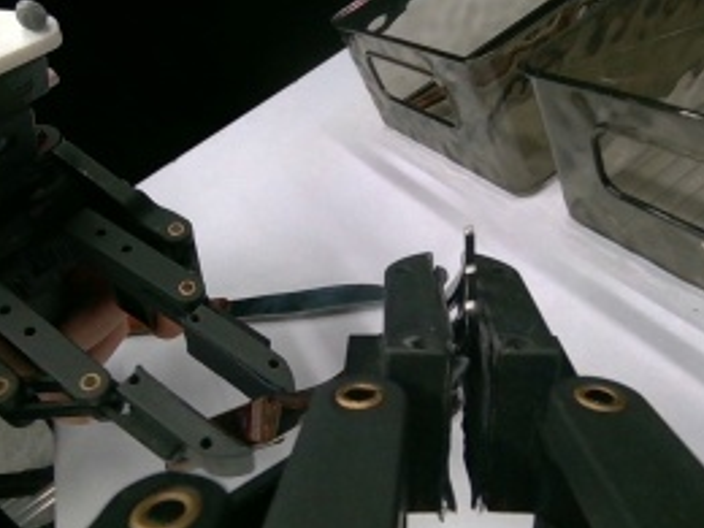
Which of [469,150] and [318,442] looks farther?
[469,150]

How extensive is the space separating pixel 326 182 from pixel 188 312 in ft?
0.69

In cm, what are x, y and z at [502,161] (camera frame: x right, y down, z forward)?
(7.1, -4.8, 27.3)

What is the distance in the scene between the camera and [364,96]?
44.5 centimetres

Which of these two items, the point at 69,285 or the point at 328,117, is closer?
the point at 69,285

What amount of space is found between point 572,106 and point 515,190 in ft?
0.28

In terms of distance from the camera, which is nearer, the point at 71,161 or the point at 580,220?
the point at 71,161

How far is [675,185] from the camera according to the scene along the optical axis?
0.24 metres

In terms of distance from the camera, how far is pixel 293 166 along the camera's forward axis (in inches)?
16.27

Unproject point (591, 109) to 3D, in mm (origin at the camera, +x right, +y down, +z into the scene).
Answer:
(80, -52, 191)

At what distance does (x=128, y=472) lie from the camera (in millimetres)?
274

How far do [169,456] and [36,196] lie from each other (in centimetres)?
9.1

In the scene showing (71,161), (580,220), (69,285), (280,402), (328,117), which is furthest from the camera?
(328,117)

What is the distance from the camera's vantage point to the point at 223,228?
1.301 feet

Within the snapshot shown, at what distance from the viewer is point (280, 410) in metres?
0.17

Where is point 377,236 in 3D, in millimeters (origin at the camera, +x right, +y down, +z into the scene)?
(14, -14, 313)

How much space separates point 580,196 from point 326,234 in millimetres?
150

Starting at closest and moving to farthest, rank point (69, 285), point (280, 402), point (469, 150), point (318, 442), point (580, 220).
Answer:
point (318, 442), point (280, 402), point (69, 285), point (580, 220), point (469, 150)

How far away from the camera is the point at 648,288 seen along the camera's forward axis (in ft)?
0.70

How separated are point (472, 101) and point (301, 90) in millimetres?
278

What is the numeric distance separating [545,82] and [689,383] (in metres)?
0.11

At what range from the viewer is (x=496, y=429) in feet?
0.25

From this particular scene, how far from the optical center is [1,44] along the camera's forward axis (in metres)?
0.15
